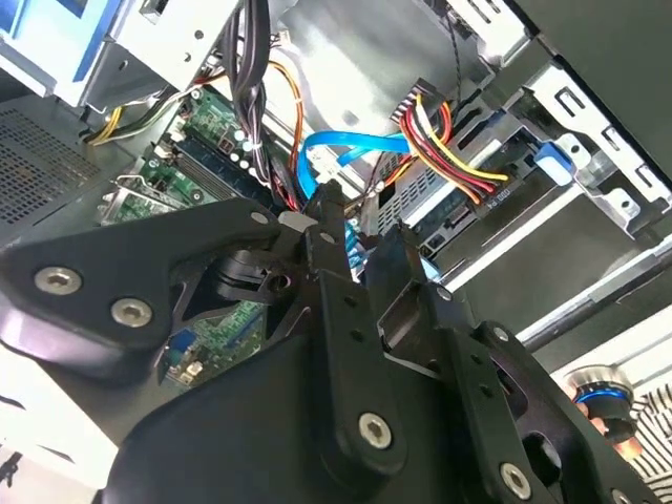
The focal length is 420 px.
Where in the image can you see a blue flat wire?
[340, 138]

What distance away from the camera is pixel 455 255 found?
0.674ft

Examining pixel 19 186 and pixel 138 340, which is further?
pixel 19 186

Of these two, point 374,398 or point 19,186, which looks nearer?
point 374,398

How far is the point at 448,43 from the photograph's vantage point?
0.29 meters

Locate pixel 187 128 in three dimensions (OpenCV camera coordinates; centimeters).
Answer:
(-11.4, -9.5, 32.4)

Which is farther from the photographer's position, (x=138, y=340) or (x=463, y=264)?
(x=463, y=264)

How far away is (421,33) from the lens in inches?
11.48

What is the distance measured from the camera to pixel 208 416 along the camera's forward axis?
0.06 meters

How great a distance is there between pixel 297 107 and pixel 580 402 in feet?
1.29

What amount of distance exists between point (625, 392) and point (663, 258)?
12.39 inches

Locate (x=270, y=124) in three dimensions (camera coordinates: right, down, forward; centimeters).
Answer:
(-5.0, -9.9, 32.7)

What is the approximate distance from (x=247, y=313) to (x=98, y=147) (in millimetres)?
197

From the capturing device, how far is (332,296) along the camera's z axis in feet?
0.29

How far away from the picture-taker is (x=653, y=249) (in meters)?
0.18

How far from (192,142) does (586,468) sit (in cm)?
31.0

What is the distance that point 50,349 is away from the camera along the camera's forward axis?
60 millimetres

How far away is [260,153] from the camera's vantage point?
0.26 m
